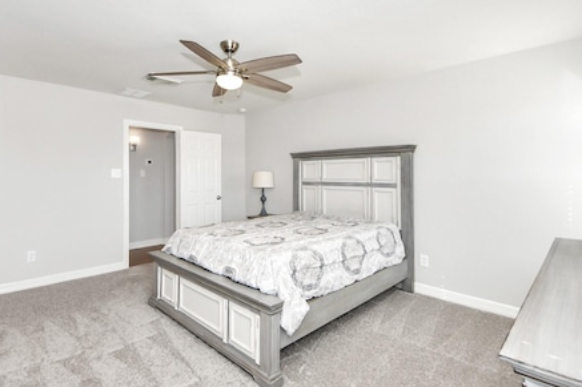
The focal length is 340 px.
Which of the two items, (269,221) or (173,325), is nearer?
(173,325)

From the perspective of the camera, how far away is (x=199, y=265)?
2.82m

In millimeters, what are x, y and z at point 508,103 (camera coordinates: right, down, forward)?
(1970, -845, 3238)

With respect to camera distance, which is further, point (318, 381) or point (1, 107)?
point (1, 107)

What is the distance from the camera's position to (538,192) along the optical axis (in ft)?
10.3

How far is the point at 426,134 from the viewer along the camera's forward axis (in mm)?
3721

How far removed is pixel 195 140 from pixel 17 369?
142 inches

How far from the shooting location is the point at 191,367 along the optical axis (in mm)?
2301

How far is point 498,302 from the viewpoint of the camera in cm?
339

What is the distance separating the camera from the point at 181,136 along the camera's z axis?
498cm

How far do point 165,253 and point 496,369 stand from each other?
2.70 m

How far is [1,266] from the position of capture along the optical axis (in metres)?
3.47

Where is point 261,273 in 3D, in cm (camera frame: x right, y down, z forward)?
(-21, 54, 235)

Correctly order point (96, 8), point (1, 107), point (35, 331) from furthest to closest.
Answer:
point (1, 107), point (35, 331), point (96, 8)

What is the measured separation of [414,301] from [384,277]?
0.45 metres

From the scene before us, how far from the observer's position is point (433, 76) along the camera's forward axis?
3.62 meters

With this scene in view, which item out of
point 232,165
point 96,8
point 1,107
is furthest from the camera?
point 232,165

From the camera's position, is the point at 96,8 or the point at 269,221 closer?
the point at 96,8

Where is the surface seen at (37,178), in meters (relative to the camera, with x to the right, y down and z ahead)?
(-2.93, -0.17, 3.66)

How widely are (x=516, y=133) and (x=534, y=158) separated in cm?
27

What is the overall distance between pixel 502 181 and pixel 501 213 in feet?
0.97

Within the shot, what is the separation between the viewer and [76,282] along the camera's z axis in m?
3.87

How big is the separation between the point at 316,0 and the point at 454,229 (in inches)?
104
